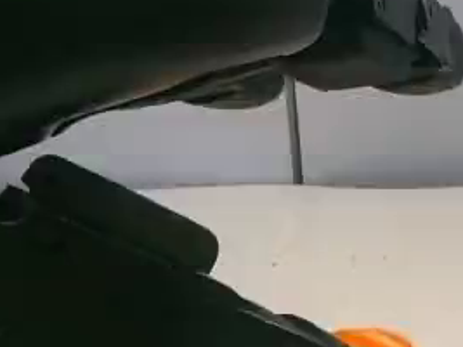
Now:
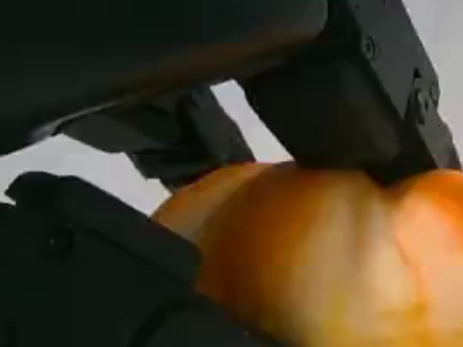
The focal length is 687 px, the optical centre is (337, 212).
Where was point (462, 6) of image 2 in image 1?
[327, 209]
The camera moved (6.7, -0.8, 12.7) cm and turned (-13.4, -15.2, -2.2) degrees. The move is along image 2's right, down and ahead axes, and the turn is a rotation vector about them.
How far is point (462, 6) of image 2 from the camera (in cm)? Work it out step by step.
In image 1: (327, 209)
Lens distortion: small
Without the rotation = (327, 209) rotated by (13.4, 15.2, 2.2) degrees = (520, 45)
Shift in x = 520 − 462 = 58 px
Pixels from centre = 520 − 337 = 183 px
Depth = (focal length × move right − pixels from centre × move ahead) / shift = (687 × 6.7 − 183 × 12.7) / 58 = (4602.9 − 2324.1) / 58 = 2278.8 / 58 = 39.3 cm
